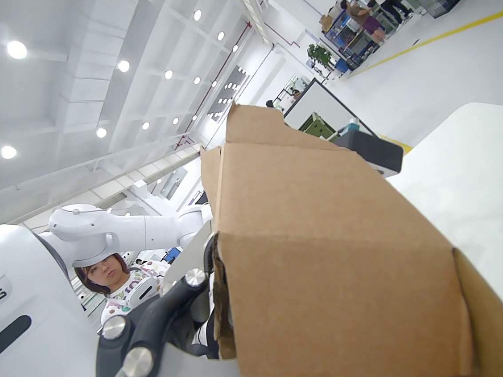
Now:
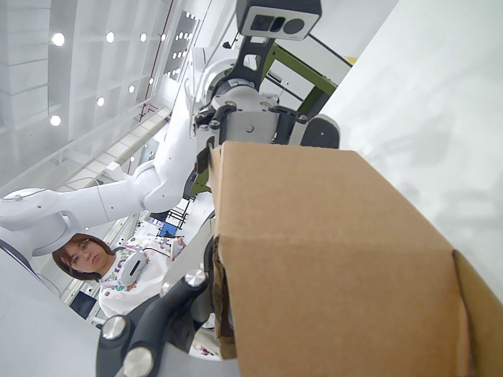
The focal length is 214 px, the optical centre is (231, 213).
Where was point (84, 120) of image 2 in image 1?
[126, 138]
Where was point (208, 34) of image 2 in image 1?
[253, 89]
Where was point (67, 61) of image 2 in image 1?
[126, 86]
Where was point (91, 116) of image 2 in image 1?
[133, 136]
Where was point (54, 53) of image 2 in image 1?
[117, 77]
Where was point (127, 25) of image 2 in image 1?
[186, 68]
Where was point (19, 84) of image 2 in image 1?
[80, 95]
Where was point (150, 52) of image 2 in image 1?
[200, 94]
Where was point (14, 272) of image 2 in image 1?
[59, 283]
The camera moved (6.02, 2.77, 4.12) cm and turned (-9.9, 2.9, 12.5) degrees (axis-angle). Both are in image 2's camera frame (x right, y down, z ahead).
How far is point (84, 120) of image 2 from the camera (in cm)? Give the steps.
Match in image 1: (126, 138)
Lens distortion: too large to triangulate
Estimated depth ~ 452.0 cm
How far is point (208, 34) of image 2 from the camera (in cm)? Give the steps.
Match in image 1: (253, 89)
Lens distortion: too large to triangulate
Estimated depth ~ 488.5 cm
